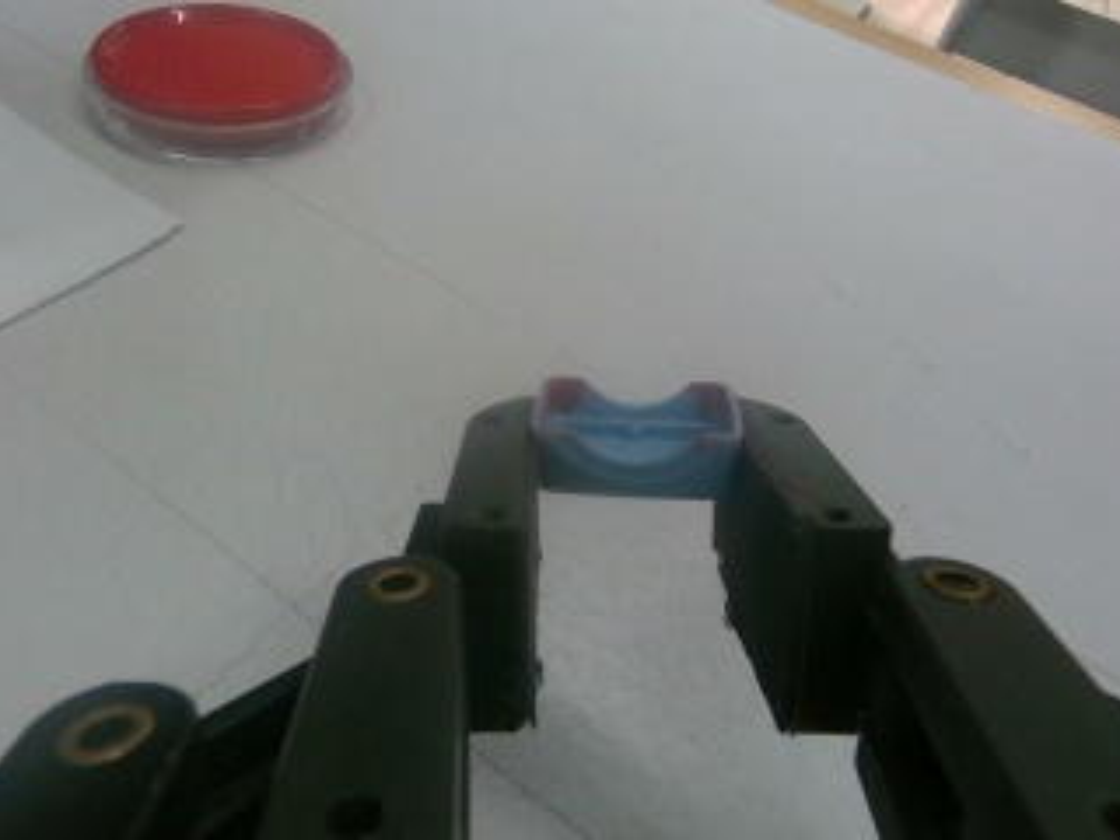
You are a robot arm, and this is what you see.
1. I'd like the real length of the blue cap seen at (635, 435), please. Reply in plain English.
It comes to about 2.2 centimeters.
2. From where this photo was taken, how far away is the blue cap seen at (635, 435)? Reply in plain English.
It's 8.3 centimeters away.
